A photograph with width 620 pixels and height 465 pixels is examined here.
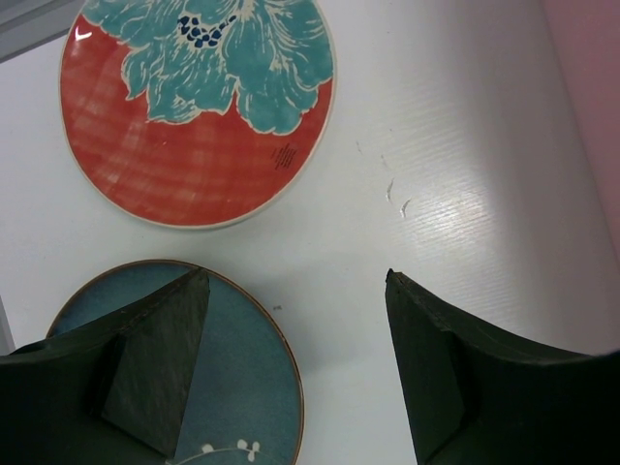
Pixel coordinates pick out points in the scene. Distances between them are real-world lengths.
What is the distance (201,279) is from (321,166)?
170 millimetres

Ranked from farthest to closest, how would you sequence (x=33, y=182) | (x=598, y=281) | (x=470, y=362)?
(x=33, y=182)
(x=598, y=281)
(x=470, y=362)

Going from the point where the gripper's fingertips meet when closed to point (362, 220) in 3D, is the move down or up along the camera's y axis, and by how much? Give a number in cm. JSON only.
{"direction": "up", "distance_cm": 2.8}

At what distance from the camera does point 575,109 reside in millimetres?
262

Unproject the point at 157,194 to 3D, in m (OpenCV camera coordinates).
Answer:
(-0.120, -0.030, 0.290)

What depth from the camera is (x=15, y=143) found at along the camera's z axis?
1.079 feet

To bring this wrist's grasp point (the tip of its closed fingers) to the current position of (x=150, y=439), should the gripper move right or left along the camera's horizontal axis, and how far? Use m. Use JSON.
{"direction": "left", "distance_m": 0.035}

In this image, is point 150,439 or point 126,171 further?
point 126,171

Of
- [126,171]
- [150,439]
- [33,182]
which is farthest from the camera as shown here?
[33,182]

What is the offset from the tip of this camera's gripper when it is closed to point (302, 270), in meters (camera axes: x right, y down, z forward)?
(-0.002, 0.011, 0.144)

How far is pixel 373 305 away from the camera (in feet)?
0.937

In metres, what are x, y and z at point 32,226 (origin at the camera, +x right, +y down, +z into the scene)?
(-0.245, -0.006, 0.327)

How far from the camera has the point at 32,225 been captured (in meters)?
0.327

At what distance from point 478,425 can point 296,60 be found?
10.46 inches

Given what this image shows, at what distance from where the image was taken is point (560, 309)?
26.6 centimetres

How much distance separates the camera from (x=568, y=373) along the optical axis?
0.045 m

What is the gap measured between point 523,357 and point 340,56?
0.893 feet

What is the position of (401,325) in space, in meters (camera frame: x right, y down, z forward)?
(0.029, 0.031, 0.126)

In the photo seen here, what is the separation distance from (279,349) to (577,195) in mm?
238

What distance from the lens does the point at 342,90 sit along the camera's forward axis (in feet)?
0.945

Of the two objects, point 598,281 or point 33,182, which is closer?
point 598,281

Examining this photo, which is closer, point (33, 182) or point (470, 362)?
point (470, 362)

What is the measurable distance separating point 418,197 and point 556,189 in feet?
0.313

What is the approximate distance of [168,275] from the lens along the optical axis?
0.285 m

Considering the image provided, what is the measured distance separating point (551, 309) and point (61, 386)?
295mm

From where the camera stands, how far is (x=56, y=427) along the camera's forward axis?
0.062 metres

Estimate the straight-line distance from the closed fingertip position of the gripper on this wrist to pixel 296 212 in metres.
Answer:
0.149
